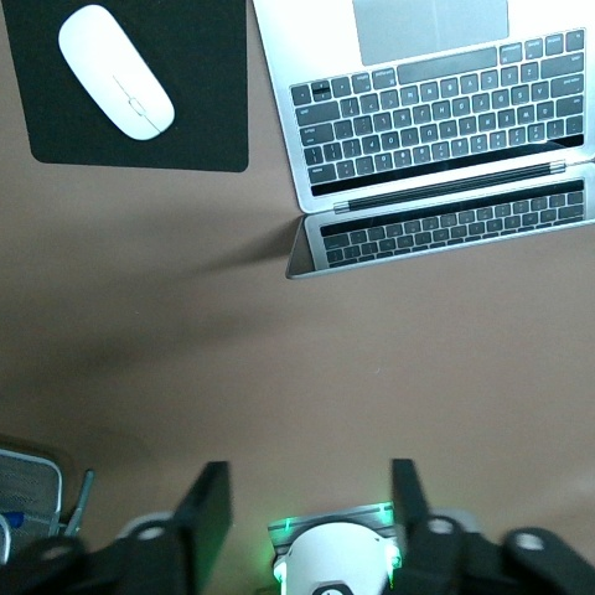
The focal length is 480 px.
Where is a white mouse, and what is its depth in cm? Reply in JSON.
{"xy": [102, 56], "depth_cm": 40.7}
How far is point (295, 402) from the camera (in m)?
0.582
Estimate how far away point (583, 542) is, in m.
0.700
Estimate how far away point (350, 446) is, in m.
0.613
